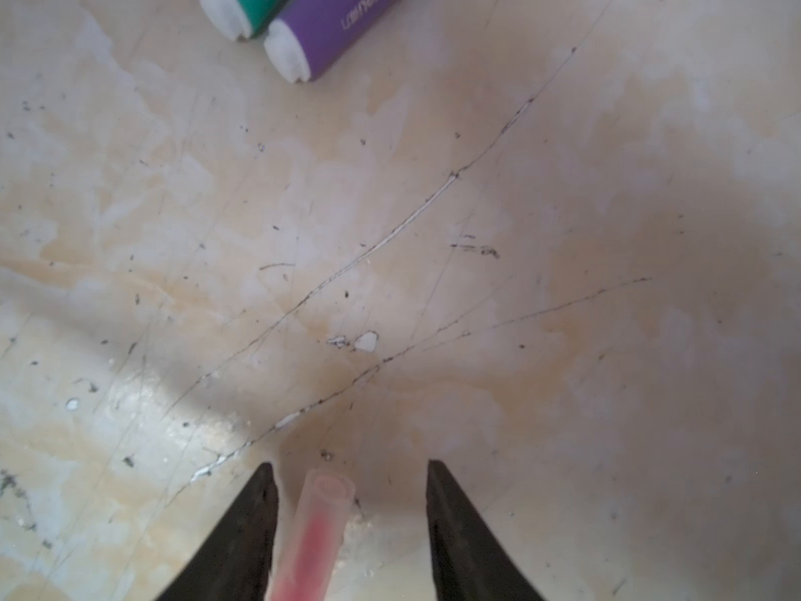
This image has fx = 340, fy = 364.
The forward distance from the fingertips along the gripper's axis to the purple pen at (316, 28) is 5.0 cm.
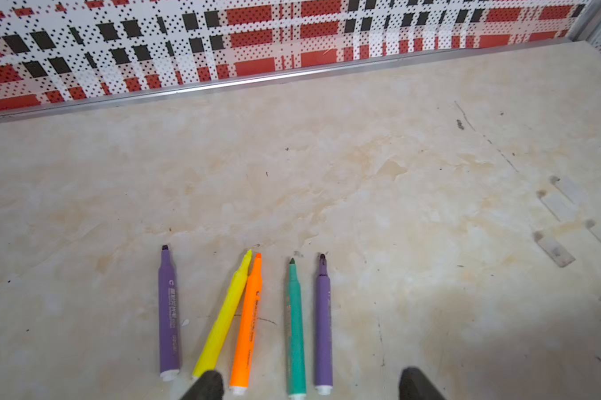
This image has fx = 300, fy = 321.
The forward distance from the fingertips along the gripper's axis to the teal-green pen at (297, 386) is 10.3 cm.
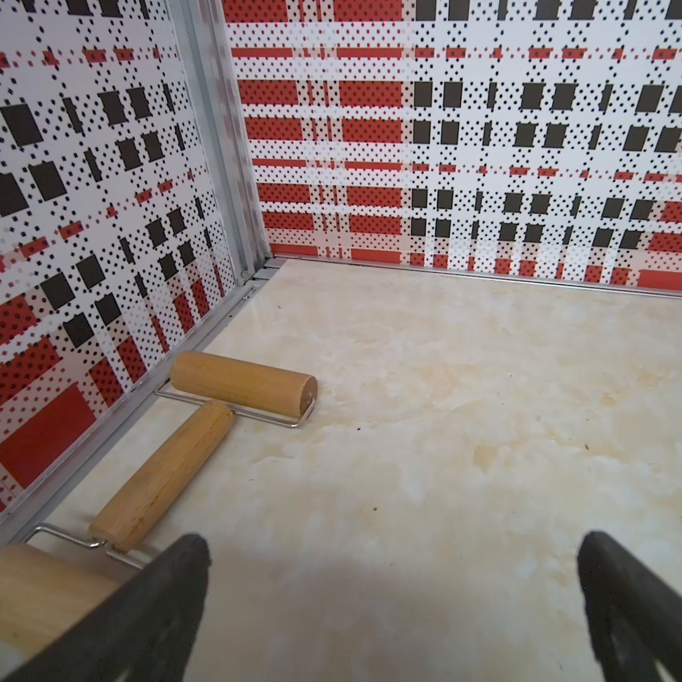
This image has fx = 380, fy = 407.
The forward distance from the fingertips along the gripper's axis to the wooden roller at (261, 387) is 16.4 cm.
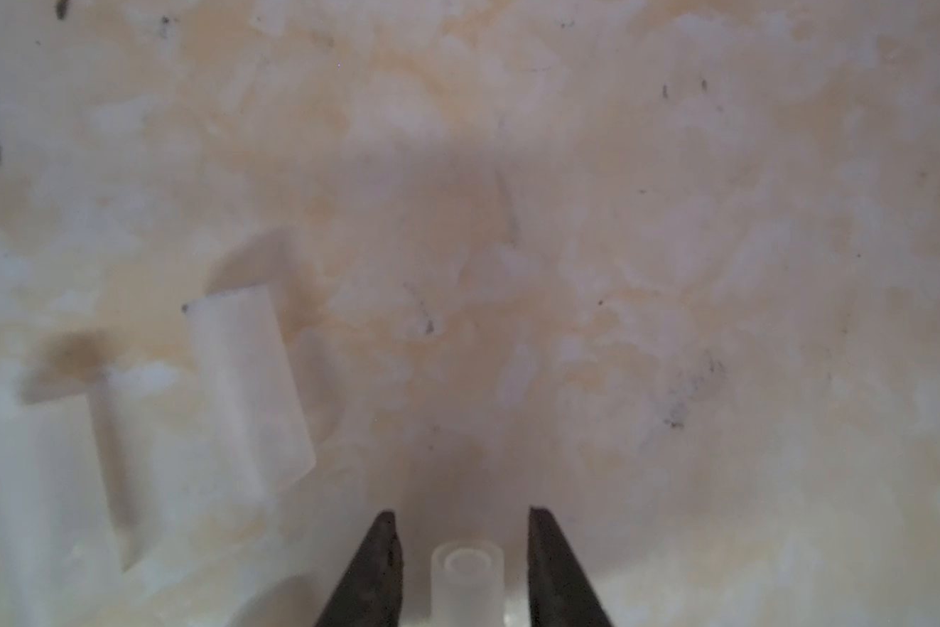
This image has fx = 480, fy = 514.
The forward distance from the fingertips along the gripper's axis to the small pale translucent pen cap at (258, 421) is 1.2 cm.
